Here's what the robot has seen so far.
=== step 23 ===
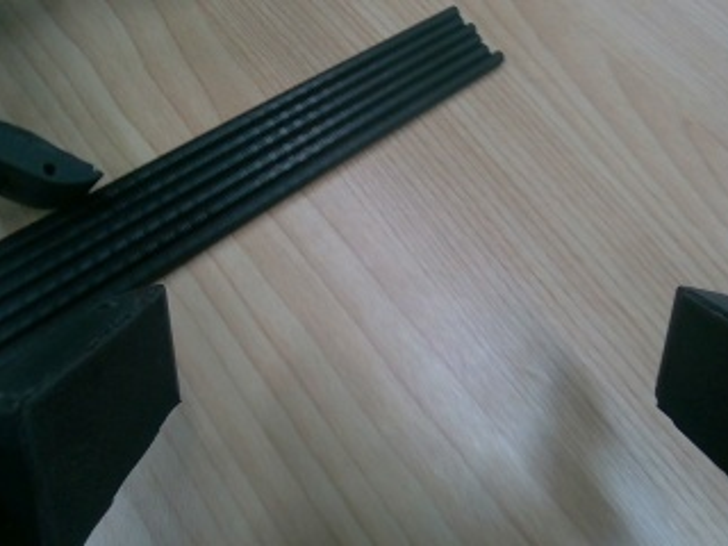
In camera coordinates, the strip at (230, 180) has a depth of 5.3 inches.
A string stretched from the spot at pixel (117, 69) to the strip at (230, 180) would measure 2.5 inches.
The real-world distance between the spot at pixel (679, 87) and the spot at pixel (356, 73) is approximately 3.9 inches.
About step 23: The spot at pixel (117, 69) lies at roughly 6.2 inches from the camera.
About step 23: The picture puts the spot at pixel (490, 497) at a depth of 4.2 inches.
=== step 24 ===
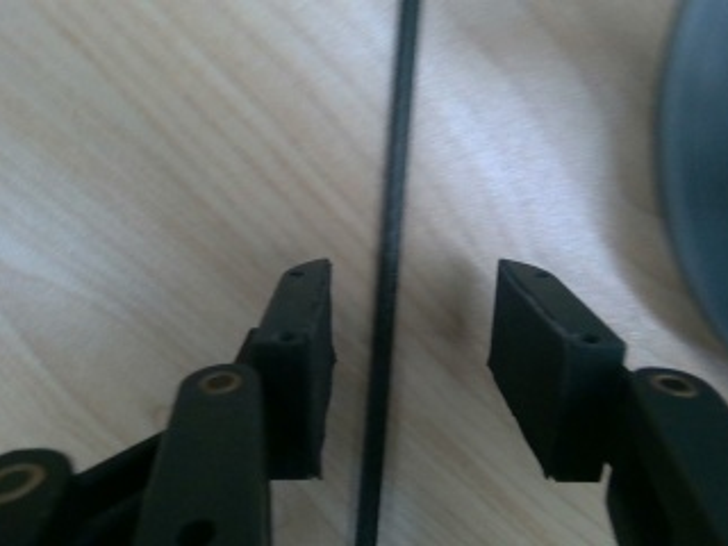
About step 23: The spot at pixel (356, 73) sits 5.9 inches from the camera.
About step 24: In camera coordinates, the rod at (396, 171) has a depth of 4.6 inches.
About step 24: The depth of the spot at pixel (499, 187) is 4.6 inches.
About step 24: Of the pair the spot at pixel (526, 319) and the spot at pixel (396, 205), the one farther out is the spot at pixel (396, 205).
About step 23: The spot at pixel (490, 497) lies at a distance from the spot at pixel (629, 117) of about 4.5 inches.
